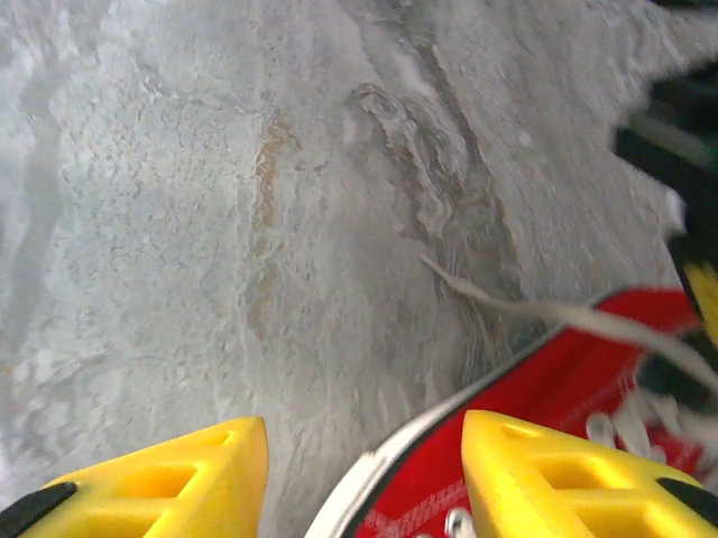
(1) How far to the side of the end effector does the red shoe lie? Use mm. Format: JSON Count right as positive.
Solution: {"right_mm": 87}
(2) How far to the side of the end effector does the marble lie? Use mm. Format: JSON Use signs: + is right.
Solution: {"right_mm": -64}
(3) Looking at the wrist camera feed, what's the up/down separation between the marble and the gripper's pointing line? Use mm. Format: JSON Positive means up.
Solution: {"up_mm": 22}
